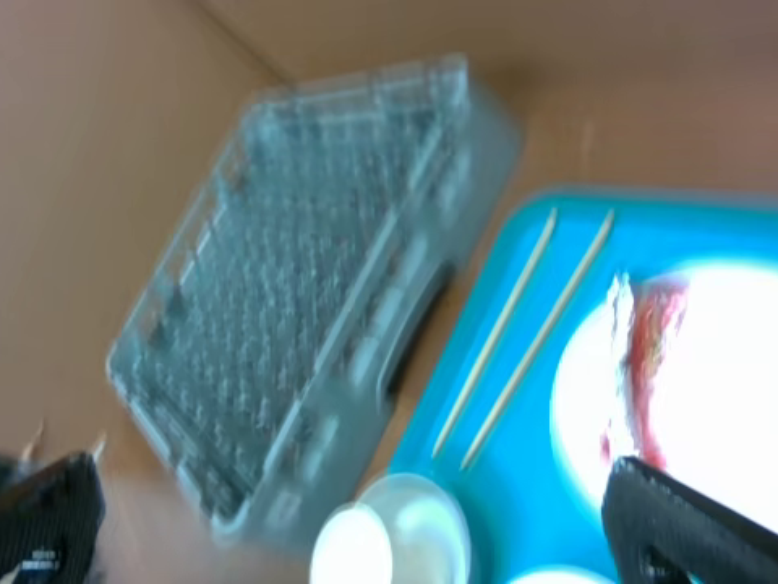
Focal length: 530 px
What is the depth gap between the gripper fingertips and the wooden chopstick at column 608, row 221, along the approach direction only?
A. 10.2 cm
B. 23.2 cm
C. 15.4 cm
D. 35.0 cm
D
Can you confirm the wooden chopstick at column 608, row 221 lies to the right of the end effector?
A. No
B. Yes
B
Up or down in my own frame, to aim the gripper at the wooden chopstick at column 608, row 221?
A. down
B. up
A
